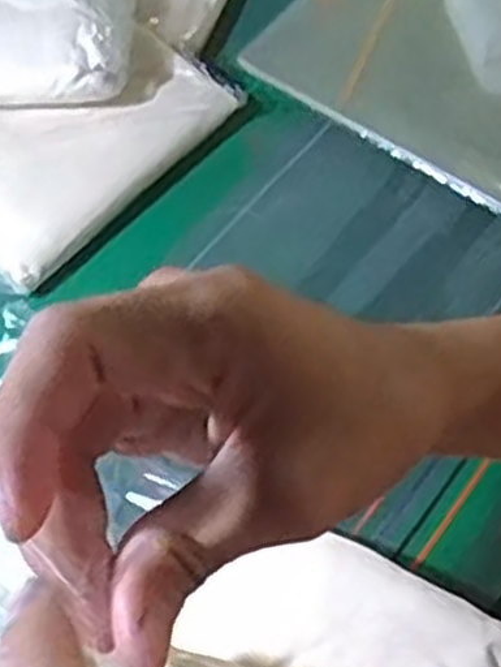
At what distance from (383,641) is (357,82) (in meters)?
0.474

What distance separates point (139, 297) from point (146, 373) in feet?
0.055

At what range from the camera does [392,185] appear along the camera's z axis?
0.763m

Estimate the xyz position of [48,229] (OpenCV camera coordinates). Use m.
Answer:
(-0.151, -0.078, 0.743)

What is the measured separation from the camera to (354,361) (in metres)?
0.238

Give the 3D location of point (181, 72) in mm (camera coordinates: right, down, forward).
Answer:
(-55, -217, 802)

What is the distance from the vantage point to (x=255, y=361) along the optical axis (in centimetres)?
21.8

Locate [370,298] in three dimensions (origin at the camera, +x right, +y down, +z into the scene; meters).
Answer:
(0.091, -0.026, 0.697)

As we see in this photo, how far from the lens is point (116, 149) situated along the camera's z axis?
770mm

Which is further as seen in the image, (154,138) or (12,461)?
(154,138)

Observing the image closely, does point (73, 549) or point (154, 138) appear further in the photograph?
point (154, 138)

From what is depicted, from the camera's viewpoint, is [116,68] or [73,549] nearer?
[73,549]

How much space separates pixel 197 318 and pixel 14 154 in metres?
0.609

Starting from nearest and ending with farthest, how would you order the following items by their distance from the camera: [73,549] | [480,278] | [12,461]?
[12,461], [73,549], [480,278]

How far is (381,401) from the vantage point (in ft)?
0.793

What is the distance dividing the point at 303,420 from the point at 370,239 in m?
0.513

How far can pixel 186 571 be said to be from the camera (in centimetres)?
22.2

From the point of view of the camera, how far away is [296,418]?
0.224 m

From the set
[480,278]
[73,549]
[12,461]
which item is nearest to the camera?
[12,461]

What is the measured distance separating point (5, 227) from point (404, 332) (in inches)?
21.23

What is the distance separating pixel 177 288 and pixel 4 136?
0.618 metres

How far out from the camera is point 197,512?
22.6cm

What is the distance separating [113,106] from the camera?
0.791m
